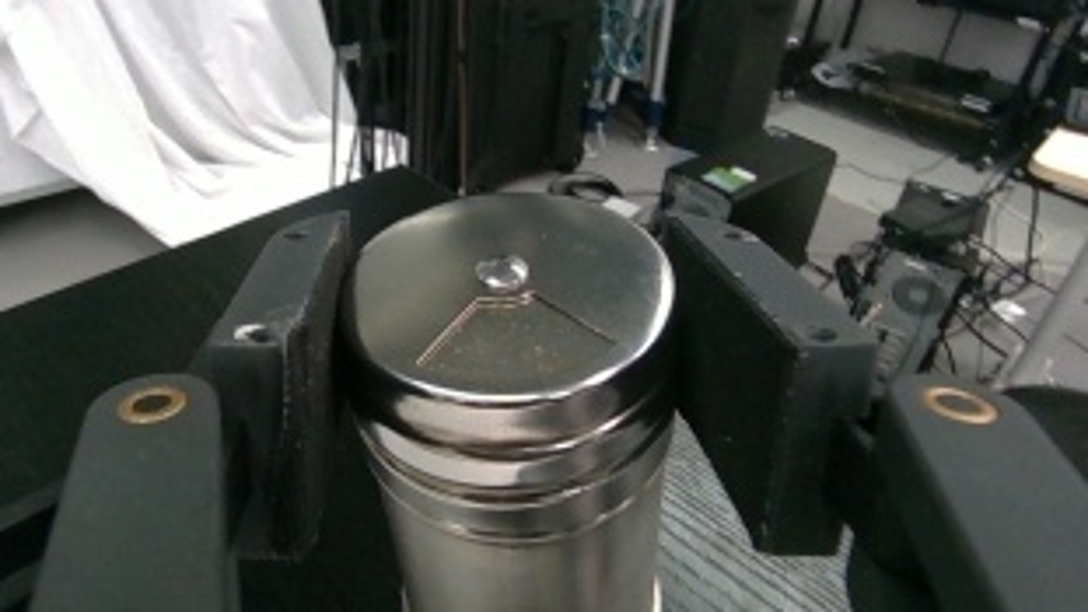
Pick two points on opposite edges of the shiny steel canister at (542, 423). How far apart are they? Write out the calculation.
Real span ≈ 3.3 cm
Edge pixels: (362, 423), (669, 423)
Span in pixels = 669 - 362 = 307 px
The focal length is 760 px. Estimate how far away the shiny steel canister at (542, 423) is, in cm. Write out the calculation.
Distance = focal length · real span / span in pixels = 760 · 3.3 / 307 = 8.2 cm
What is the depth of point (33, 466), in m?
0.19
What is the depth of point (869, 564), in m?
0.07
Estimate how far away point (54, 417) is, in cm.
20.8
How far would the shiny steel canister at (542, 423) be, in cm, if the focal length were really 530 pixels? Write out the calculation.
Distance = focal length · real span / span in pixels = 530 · 3.3 / 307 = 5.7 cm
